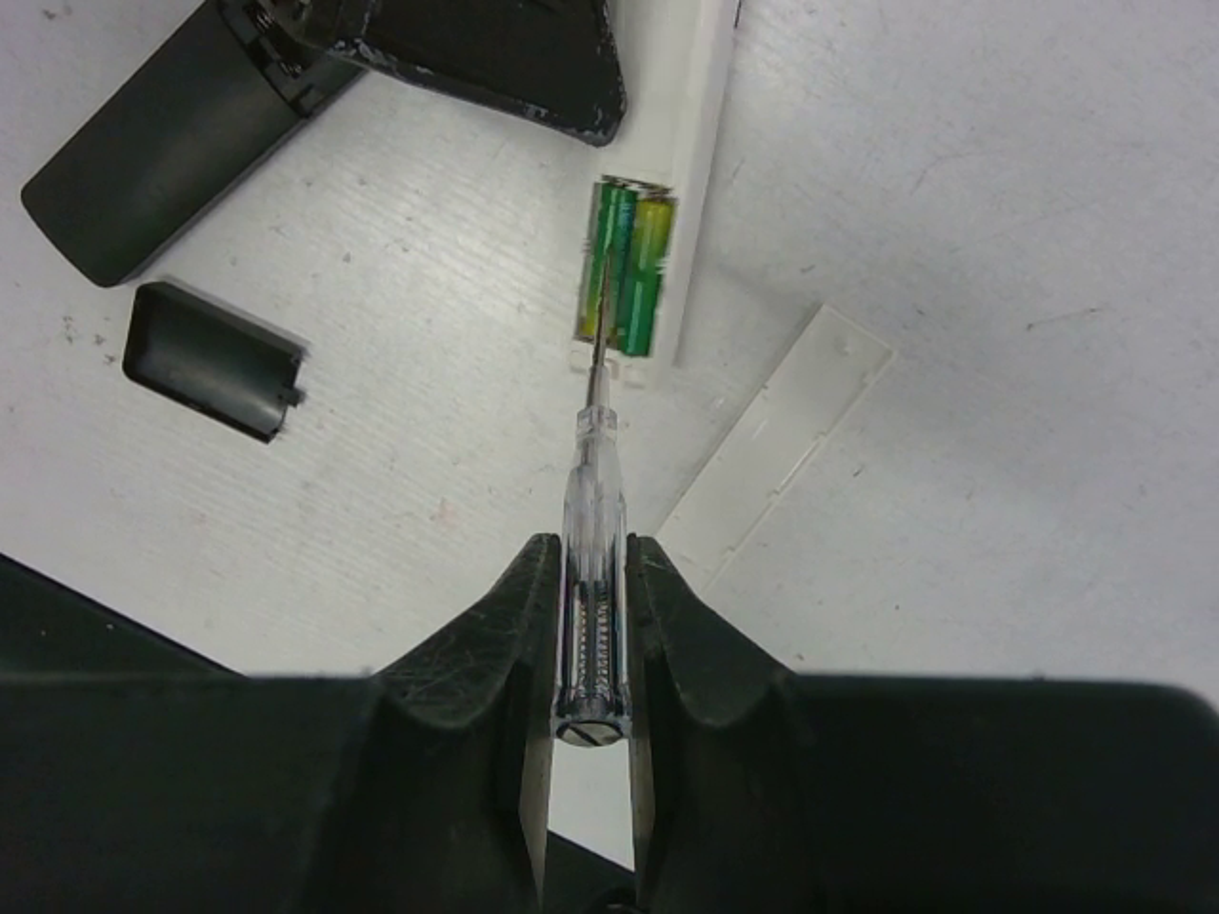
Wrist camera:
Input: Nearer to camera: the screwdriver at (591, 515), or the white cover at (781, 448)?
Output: Closer: the screwdriver
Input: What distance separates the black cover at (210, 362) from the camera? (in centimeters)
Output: 25.8 cm from the camera.
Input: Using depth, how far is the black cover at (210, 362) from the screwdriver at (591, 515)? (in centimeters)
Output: I get 18.3 cm.
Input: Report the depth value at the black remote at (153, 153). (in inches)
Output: Depth: 8.8 in.
